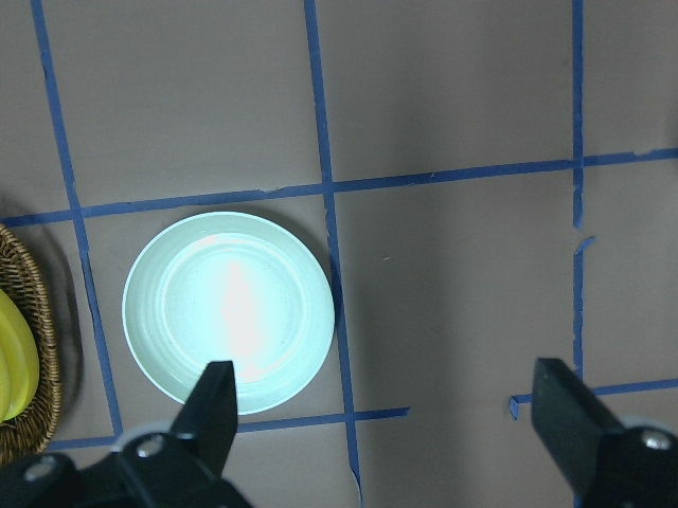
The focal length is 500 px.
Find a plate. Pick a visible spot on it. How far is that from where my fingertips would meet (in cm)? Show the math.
Where the fingertips would meet: at (383, 372), depth ≈ 15.9 cm
Plate: at (225, 286), depth ≈ 47.5 cm
Forward = object depth − fingertip depth = 47.5 − 15.9 = 31.6 cm
Right of the fingertips ≈ -12.9 cm
Down from the fingertips ≈ -0.6 cm
Distance = √(forward² + right² + down²) = √(31.6² + (-12.9)² + (-0.6)²) = 34.1 cm
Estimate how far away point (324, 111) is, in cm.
45.3
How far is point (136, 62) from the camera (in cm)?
44.0
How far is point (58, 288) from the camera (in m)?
0.477
